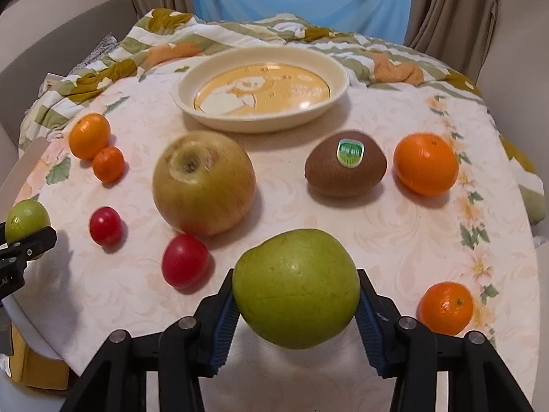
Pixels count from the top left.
Query: Distance of the sticker from the lens? Measure in cm.
Result: About 16.5 centimeters.
Query: Can the hand, opened 3 centimeters, get around the sticker?
Result: Yes.
